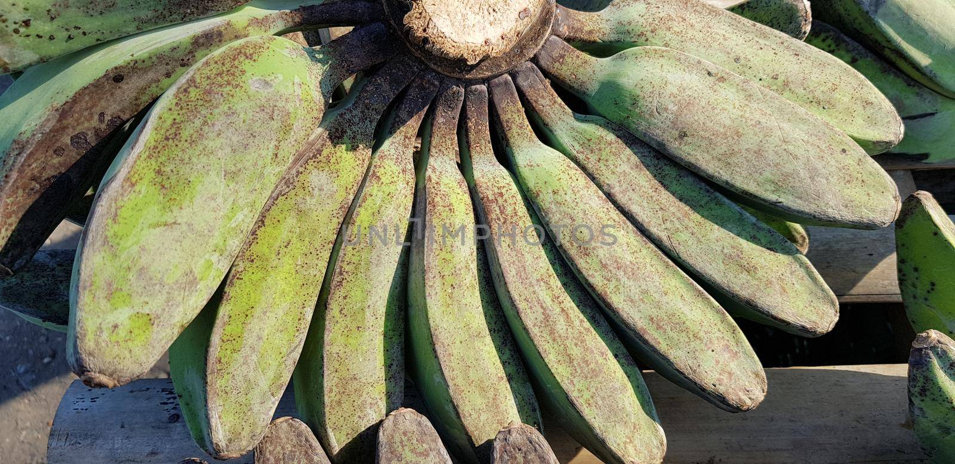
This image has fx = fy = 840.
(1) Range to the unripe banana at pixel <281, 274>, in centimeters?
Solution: Close to 29 cm.
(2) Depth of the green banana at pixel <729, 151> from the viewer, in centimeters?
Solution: The green banana at pixel <729, 151> sits about 31 cm away.
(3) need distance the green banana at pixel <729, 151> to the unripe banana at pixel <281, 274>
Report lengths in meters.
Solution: Best guess: 0.17 m.
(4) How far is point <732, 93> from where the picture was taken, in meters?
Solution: 0.32 m or so.
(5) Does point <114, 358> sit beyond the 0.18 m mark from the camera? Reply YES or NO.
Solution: YES.
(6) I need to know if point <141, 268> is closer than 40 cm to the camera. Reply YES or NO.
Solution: YES.
